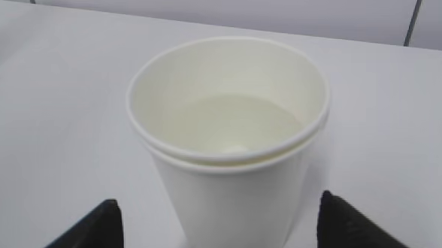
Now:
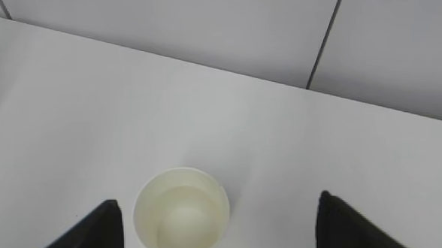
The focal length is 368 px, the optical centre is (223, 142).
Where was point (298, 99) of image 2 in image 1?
[396, 53]
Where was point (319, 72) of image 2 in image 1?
[423, 15]
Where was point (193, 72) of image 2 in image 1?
[243, 34]
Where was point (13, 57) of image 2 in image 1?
[27, 29]
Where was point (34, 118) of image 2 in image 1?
[32, 78]
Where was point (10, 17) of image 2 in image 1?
[33, 1]
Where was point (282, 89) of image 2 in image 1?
[369, 45]
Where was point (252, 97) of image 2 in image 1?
[326, 53]
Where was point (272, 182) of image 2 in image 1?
[376, 144]
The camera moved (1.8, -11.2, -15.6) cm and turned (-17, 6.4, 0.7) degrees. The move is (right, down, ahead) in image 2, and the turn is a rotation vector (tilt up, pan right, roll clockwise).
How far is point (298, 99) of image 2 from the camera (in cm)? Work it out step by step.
In image 1: (396, 53)
Lens distortion: small
Without the rotation = (396, 53) rotated by (17, -6.4, -0.7) degrees = (364, -70)
Shift in y = -70 - 99 = -169 px
Pixels from centre = -70 - 142 = -212 px
Depth = (focal length * move down - pixels from centre * move ahead) / shift = (368 * (-11.2) - (-212) * (-15.6)) / (-169) = (-4121.6 - 3307.2) / (-169) = -7428.8 / (-169) = 44.0 cm
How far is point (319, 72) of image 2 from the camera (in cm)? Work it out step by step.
In image 1: (423, 15)
Lens distortion: small
Without the rotation = (423, 15) rotated by (17, -6.4, -0.7) degrees = (397, -116)
Shift in y = -116 - 72 = -188 px
Pixels from centre = -116 - 142 = -258 px
Depth = (focal length * move down - pixels from centre * move ahead) / shift = (368 * (-11.2) - (-258) * (-15.6)) / (-188) = (-4121.6 - 4024.8) / (-188) = -8146.4 / (-188) = 43.3 cm
